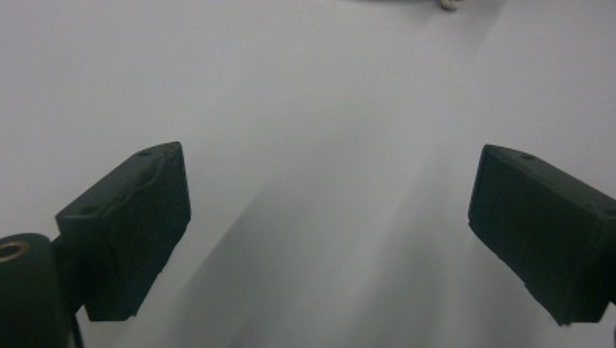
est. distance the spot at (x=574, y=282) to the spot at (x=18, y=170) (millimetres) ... 168
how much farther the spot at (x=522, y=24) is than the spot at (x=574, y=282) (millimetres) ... 102
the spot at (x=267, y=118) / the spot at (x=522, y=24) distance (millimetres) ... 135
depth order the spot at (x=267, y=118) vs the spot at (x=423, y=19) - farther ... spot at (x=423, y=19)
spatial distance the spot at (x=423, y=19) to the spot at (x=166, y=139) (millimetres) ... 132
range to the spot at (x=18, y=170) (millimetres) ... 123
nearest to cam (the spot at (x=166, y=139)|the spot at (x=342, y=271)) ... spot at (x=342, y=271)
